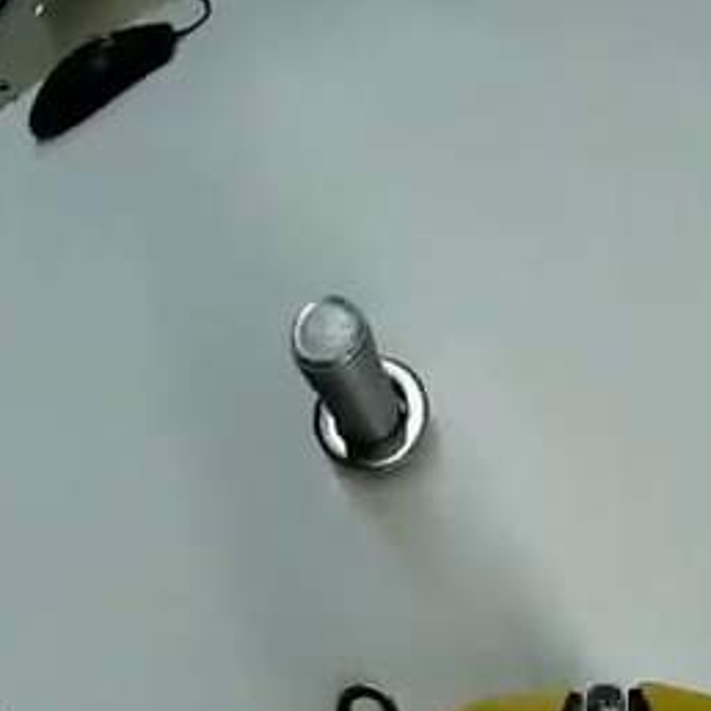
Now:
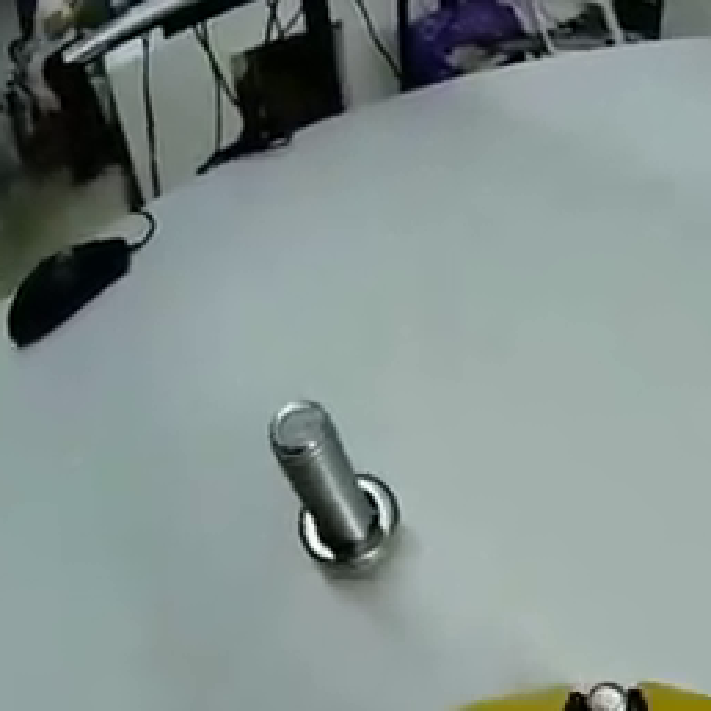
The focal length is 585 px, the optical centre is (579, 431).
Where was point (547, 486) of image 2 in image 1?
[597, 411]
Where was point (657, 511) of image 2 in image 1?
[706, 467]
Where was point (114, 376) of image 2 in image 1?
[138, 189]
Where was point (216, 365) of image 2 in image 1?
[251, 190]
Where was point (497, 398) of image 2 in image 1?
[563, 291]
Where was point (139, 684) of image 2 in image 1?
[132, 559]
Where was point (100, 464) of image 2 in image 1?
[111, 295]
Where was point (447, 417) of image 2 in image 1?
[503, 303]
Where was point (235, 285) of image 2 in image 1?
[288, 95]
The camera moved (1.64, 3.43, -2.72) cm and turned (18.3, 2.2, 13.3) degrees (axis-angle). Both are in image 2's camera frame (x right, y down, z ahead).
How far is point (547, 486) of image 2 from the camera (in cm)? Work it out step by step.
Same point in image 1: (597, 411)
Lens distortion: small
Corrected for the turn = (597, 411) rotated by (-18.3, -2.2, -13.3) degrees = (592, 600)
Disparity in y = 600 - 486 = 114 px
Pixels from centre = 600 - 431 = 169 px
Depth = (focal length * move down - pixels from centre * move ahead) / disparity = (585 * 3.43 - 169 * (-2.72)) / 114 = (2006.55 - (-459.68)) / 114 = 2466.23 / 114 = 21.6 cm
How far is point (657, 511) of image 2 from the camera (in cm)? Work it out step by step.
Same point in image 1: (706, 467)
Lens distortion: small
Corrected for the turn = (706, 467) rotated by (-18.3, -2.2, -13.3) degrees = (718, 632)
Disparity in y = 632 - 511 = 121 px
Pixels from centre = 632 - 431 = 201 px
Depth = (focal length * move down - pixels from centre * move ahead) / disparity = (585 * 3.43 - 201 * (-2.72)) / 121 = (2006.55 - (-546.72)) / 121 = 2553.27 / 121 = 21.1 cm
